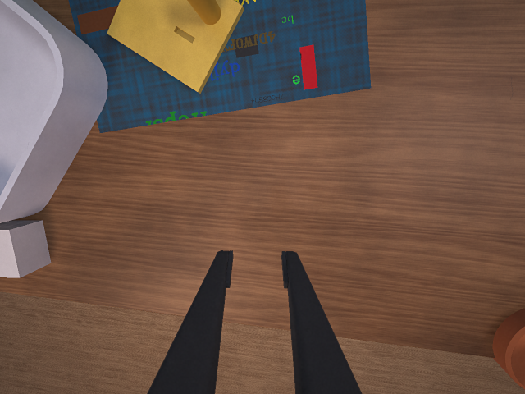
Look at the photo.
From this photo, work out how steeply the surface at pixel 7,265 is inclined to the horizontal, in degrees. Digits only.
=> 0
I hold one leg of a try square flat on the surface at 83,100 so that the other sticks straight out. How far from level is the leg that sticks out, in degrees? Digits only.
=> 0
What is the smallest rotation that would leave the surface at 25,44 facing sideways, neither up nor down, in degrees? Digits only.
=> 90
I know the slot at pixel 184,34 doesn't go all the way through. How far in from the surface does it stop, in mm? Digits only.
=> 4
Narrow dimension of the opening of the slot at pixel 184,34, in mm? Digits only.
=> 5
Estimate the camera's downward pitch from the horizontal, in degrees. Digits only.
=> 77
